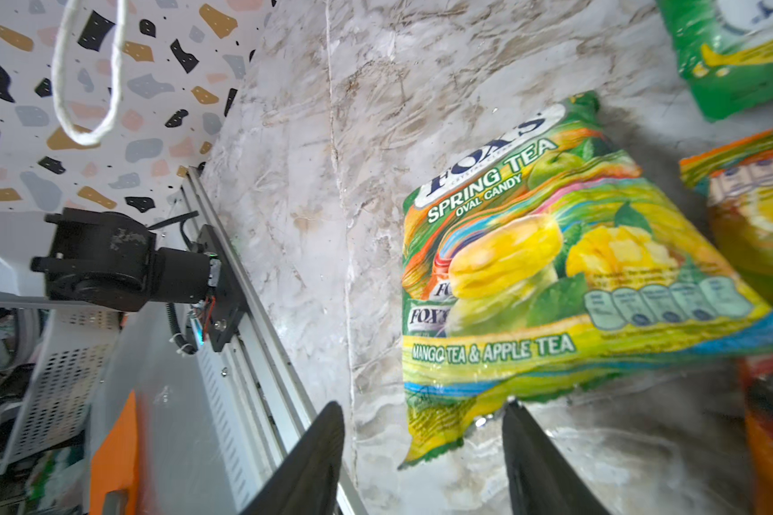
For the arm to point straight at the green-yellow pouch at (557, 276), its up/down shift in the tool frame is 3.2 cm up.
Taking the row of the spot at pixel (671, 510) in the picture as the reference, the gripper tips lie above it.
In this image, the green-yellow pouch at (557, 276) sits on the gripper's right.
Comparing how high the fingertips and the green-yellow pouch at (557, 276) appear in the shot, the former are lower.
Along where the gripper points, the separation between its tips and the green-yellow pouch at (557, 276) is 2.8 cm.
